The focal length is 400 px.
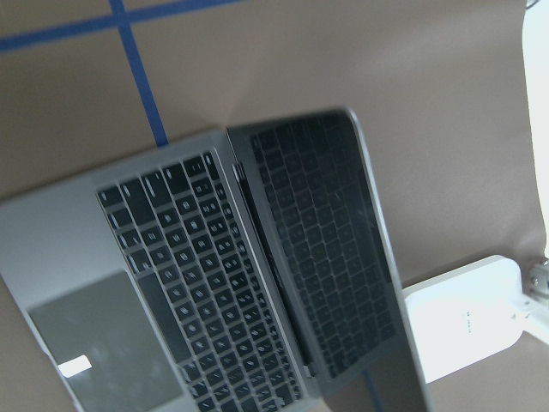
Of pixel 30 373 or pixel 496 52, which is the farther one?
pixel 496 52

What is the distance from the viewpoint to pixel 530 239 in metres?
0.479

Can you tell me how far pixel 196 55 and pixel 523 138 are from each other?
37.2 cm

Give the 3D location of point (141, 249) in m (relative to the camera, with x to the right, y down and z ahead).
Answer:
(-0.114, 0.036, 0.344)

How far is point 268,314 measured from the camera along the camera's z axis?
0.388 metres

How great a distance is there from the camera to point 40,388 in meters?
0.345

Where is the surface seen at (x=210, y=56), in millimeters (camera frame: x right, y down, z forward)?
(-55, -131, 345)

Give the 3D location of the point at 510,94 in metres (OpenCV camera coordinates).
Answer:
(0.261, -0.125, 0.438)

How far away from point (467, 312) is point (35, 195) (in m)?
0.452

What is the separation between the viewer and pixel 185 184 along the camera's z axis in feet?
1.141

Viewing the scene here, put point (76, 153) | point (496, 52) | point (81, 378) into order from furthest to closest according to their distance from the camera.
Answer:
point (496, 52)
point (81, 378)
point (76, 153)

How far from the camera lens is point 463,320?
0.454 metres

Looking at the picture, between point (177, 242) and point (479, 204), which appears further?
point (479, 204)

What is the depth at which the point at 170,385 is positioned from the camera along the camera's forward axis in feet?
1.220

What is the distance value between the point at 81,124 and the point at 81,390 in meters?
0.234

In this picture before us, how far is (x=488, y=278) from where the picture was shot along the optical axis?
455 mm

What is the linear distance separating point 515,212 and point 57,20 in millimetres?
502

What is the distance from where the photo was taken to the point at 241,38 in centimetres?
35.0

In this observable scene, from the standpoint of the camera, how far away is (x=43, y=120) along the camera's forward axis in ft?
1.041

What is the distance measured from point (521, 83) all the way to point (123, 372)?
506mm

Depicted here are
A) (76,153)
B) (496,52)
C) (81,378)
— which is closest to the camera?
(76,153)

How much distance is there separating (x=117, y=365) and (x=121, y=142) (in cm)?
19.9

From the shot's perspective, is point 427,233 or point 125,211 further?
point 427,233
